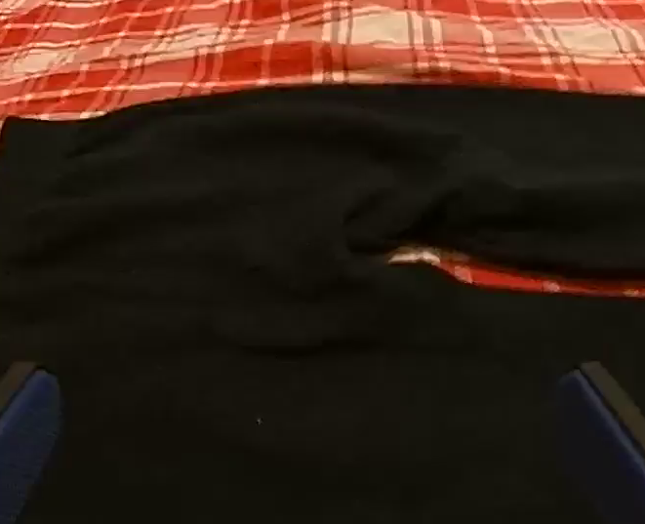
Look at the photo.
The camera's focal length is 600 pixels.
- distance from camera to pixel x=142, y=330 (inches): 10.0
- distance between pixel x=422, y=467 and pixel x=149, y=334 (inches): 5.0
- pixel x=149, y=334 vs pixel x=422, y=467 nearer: pixel x=422, y=467
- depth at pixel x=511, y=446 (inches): 8.0
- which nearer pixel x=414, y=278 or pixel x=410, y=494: pixel x=410, y=494
